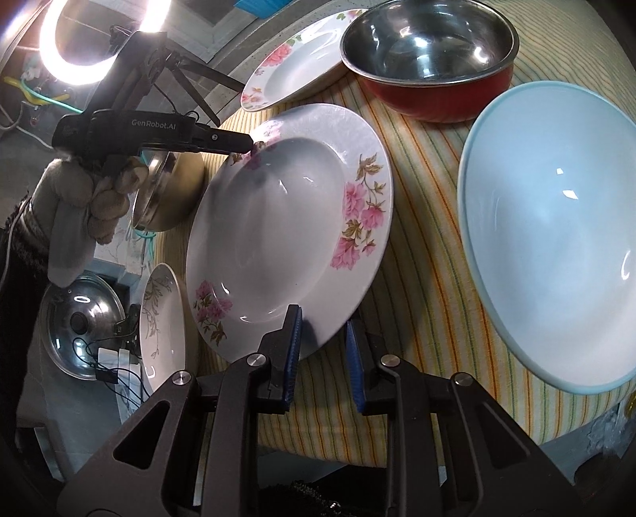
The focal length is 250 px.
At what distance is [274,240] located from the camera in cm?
18.0

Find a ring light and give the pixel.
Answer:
(80,40)

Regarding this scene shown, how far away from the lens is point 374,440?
11.1 centimetres

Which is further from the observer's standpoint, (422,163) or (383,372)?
(422,163)

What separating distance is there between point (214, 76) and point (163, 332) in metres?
0.408

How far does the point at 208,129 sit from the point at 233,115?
182 millimetres

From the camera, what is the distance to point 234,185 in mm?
214

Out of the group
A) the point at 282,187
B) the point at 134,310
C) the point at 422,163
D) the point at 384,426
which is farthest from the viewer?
the point at 134,310

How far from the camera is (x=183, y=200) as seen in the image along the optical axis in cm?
26.0

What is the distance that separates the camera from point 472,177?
0.068 metres

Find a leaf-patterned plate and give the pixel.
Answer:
(163,330)

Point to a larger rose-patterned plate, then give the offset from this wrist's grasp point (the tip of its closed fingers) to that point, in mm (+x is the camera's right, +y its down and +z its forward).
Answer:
[294, 52], offset (-34, -298, 112)

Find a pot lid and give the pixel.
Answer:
(80, 322)

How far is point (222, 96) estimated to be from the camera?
421 mm

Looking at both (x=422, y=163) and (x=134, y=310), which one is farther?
(x=134, y=310)

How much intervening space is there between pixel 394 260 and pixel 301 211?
74mm

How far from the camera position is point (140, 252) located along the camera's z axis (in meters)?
0.518

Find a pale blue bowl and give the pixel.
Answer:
(557,238)

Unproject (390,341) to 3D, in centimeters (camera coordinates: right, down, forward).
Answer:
(3.9, 4.9, 12.5)

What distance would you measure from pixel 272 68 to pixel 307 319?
305mm

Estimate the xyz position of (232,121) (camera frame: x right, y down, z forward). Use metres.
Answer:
(-0.127, -0.192, 0.307)

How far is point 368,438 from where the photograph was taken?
11.3 centimetres
